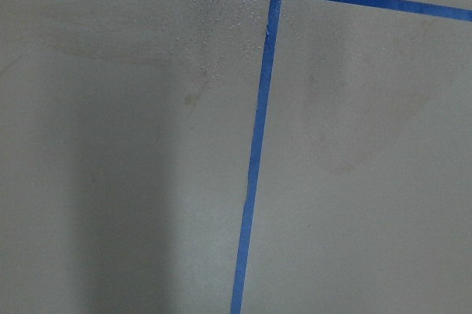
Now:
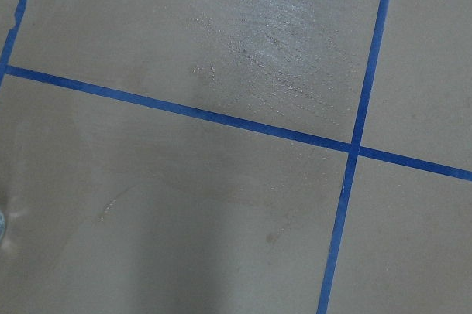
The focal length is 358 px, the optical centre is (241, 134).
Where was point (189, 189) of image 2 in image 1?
[88, 54]
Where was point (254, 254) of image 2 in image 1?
[173, 120]
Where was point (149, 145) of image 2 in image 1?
[31, 5]
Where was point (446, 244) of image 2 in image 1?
[386, 86]
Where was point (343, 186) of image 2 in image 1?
[268, 32]
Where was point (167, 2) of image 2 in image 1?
out of view
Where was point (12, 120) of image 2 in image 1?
out of view
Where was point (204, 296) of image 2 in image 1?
[123, 171]
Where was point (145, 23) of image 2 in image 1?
out of view
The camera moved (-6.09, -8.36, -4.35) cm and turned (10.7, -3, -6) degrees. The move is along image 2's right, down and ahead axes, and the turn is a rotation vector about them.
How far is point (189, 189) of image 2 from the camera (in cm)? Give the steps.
In image 1: (88, 54)
Lens distortion: small
With the camera's turn undone = (88, 54) rotated by (-10.7, 3, 6) degrees = (119, 109)
Disparity in y = 109 − 189 = -80 px
Pixels from centre = 109 − 134 = -25 px
Depth = (focal length × move down − pixels from centre × move ahead) ÷ disparity = (358 × (-8.36) − (-25) × (-4.35)) ÷ (-80) = (-2992.88 − 108.75) ÷ (-80) = -3101.63 ÷ (-80) = 38.8 cm
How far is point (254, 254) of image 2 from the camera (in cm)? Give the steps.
In image 1: (173, 120)
Lens distortion: small
With the camera's turn undone = (173, 120) rotated by (-10.7, 3, 6) degrees = (190, 181)
Disparity in y = 181 − 254 = -73 px
Pixels from centre = 181 − 134 = 47 px
Depth = (focal length × move down − pixels from centre × move ahead) ÷ disparity = (358 × (-8.36) − 47 × (-4.35)) ÷ (-73) = (-2992.88 − (-204.45)) ÷ (-73) = -2788.43 ÷ (-73) = 38.2 cm
